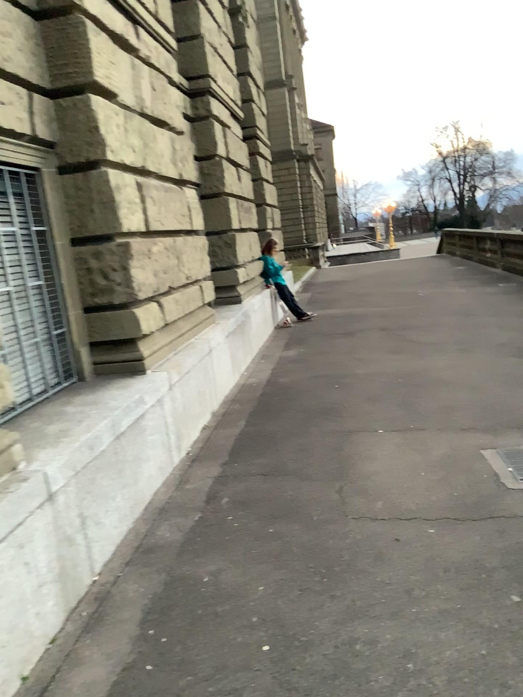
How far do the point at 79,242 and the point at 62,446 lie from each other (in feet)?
5.88

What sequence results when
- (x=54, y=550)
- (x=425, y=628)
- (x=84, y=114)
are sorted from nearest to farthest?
(x=425, y=628), (x=54, y=550), (x=84, y=114)

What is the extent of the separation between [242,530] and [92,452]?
0.97 m

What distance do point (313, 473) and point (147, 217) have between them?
2.49 metres

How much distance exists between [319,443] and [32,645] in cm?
254

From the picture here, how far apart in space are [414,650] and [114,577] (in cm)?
151

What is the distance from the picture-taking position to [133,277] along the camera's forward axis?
442cm

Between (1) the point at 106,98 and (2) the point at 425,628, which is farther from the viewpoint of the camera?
(1) the point at 106,98

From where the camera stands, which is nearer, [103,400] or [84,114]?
[103,400]

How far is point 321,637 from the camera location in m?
2.42

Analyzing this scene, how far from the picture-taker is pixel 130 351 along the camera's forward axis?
4.44 meters

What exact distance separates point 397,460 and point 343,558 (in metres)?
1.28

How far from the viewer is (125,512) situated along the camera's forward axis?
11.6ft

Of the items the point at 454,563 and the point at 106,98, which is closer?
the point at 454,563

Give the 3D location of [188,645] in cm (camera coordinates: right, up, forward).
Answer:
(-30, -128, 244)

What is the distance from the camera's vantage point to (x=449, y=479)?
3.74 meters

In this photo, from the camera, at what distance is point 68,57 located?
393 centimetres

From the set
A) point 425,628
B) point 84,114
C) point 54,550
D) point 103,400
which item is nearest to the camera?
point 425,628

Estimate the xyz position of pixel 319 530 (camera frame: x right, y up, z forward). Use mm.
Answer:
(329, -1072, 3270)

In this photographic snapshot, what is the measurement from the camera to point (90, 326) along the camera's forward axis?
4277mm

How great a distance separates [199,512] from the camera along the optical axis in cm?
360

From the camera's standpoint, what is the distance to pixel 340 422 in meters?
4.92

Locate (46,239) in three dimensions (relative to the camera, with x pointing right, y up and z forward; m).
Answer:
(-1.51, 0.71, 4.09)
